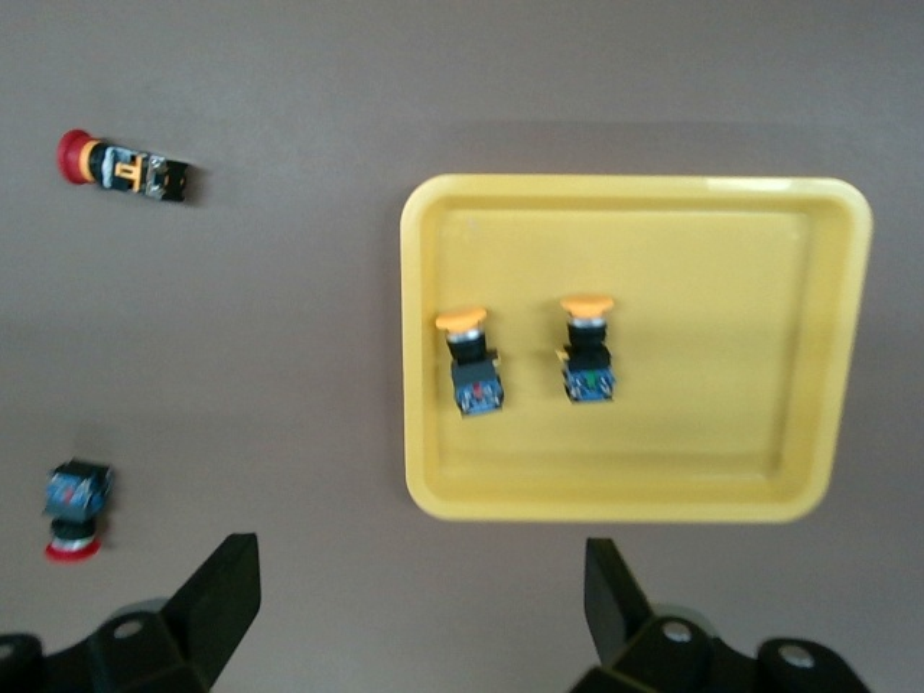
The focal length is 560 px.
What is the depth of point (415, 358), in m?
0.421
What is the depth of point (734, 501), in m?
0.450
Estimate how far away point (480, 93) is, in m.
0.398
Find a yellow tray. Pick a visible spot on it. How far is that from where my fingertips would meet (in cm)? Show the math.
Where the fingertips would meet: pixel (428, 552), depth ≈ 16.4 cm
Yellow tray: pixel (692, 433), depth ≈ 45.8 cm
Ahead = object depth - fingertip depth = 45.8 - 16.4 = 29.4 cm
Right of the fingertips ≈ 19.7 cm
Down from the fingertips ≈ 1.0 cm
Straight-line distance = √(ahead² + right² + down²) = √(29.4² + 19.7² + 1.0²) = 35.4 cm
